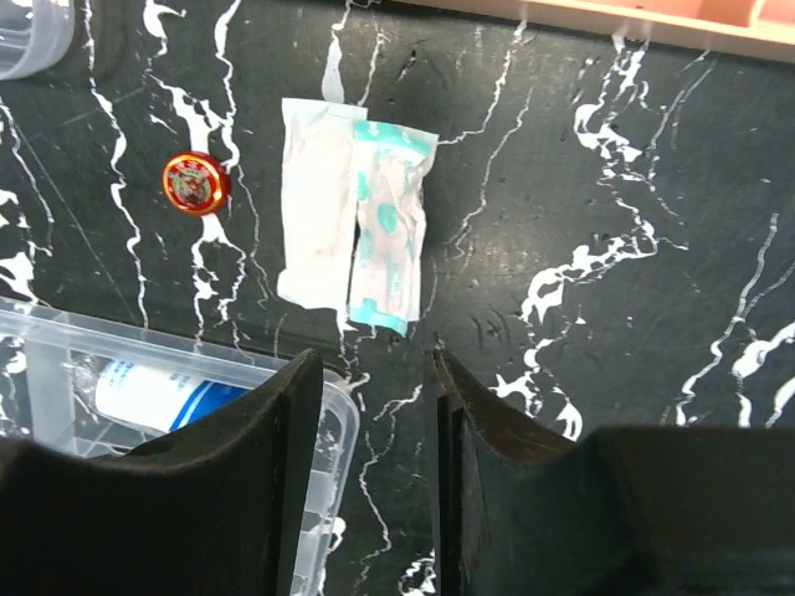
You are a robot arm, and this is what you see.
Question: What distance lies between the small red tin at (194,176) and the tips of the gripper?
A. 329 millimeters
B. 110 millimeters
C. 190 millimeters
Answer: B

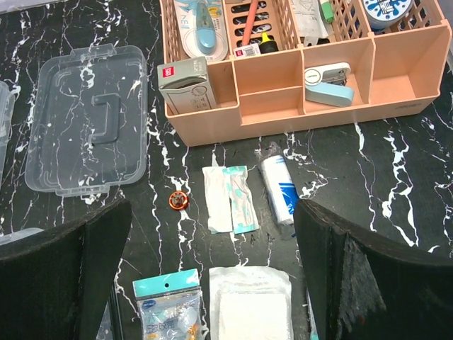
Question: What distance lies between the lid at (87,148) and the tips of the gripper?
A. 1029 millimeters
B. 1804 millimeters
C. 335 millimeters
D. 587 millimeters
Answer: C

